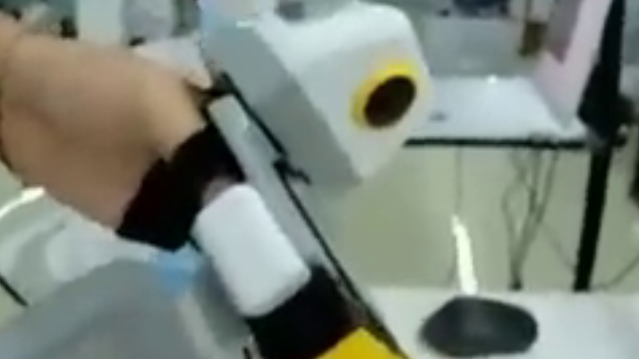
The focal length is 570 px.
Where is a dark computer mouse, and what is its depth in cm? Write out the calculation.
Location: (473, 325)
Opposite edges: (422, 326), (535, 326)
Size in the image = 535 - 422 = 113 px
Physical size ≈ 9.8 cm
Depth = focal length · physical size / size in the image = 570 · 9.8 / 113 = 49.4 cm
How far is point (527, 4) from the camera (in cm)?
451.2
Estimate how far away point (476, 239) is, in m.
2.595
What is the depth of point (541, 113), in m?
0.795
